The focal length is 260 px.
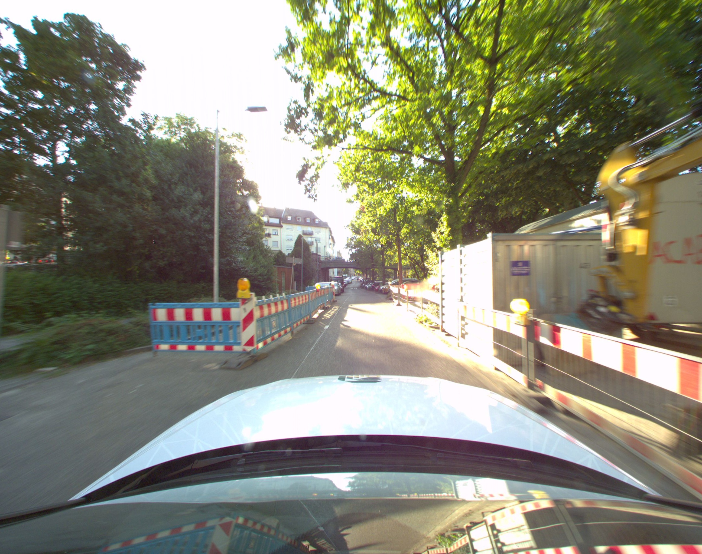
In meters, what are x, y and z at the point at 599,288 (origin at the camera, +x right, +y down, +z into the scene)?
(3.37, 0.17, 3.64)

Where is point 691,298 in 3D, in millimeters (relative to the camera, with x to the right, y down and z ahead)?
(5463, 364, 4273)

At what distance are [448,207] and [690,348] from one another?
20.5 feet

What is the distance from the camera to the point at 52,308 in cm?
745

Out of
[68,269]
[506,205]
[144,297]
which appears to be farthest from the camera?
[506,205]

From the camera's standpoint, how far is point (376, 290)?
38457 mm

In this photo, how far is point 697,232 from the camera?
169 inches

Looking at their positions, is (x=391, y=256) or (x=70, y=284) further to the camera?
(x=391, y=256)

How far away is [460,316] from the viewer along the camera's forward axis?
19.1ft

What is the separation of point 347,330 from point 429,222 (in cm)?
1586

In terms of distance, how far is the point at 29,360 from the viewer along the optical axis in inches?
174

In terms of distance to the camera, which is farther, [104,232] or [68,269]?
[104,232]

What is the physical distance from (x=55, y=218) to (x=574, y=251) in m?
14.6

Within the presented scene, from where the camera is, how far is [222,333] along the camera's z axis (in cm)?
768

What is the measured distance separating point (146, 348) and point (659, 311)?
31.9 ft

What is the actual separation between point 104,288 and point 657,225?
48.6 feet

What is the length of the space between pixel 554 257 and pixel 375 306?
1067 cm

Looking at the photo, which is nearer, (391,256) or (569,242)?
(569,242)

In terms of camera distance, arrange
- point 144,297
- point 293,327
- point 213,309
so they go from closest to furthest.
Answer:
point 213,309, point 293,327, point 144,297

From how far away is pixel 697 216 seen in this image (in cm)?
429

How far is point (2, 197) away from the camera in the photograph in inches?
354

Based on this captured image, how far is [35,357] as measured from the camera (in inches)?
177

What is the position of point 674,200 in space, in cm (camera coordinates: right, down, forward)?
(520, -122, 429)
